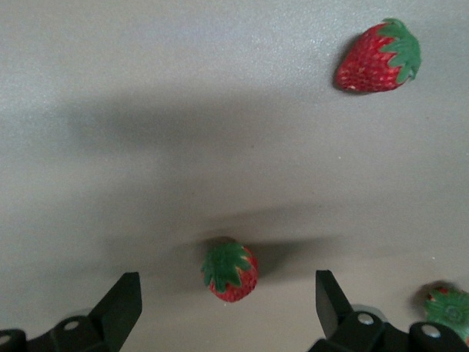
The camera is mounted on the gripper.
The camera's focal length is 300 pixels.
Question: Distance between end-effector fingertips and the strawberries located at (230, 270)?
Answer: About 8 mm straight-line.

